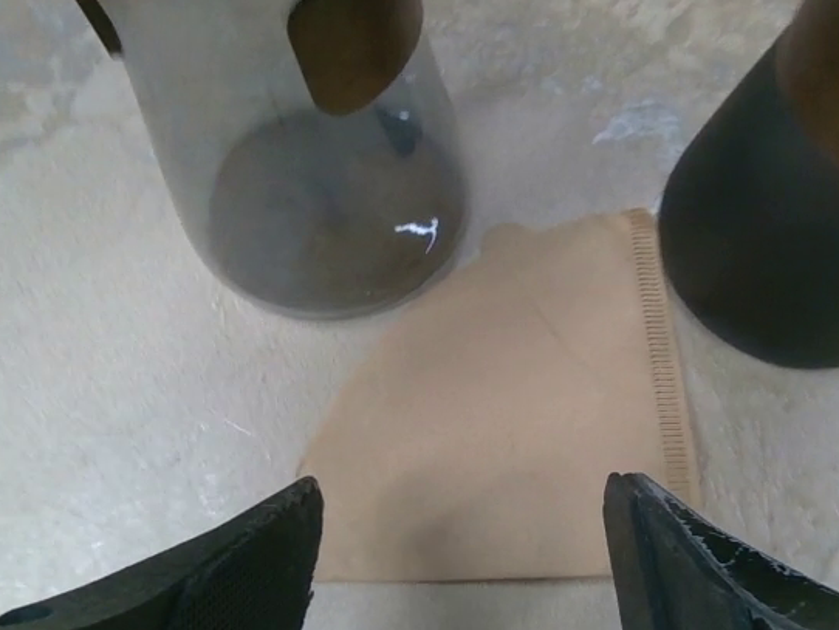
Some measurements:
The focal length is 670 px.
- Is the breadth of the coffee filter smaller than 6.3 cm?
Options: No | Yes
- No
- Estimate the distance between the camera and the coffee filter.
Options: 19.5 cm | 33.9 cm
- 19.5 cm
